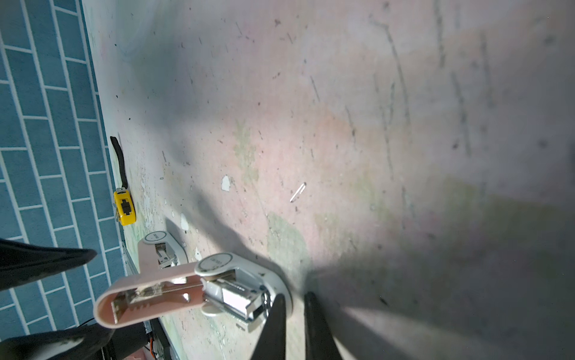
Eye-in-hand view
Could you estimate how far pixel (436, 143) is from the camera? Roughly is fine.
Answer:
It's 0.05 m away.
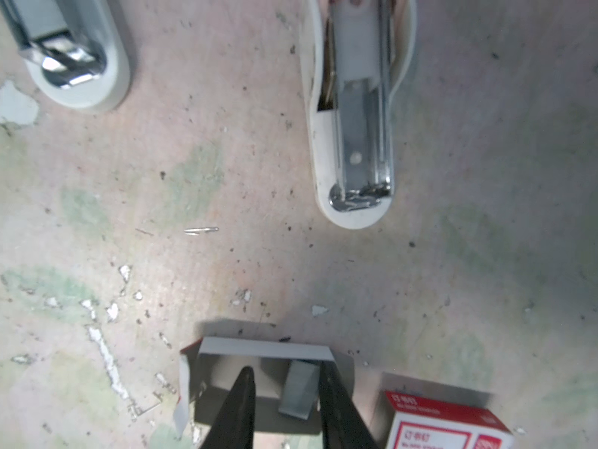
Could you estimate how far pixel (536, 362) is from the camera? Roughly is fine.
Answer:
It's 0.12 m away.
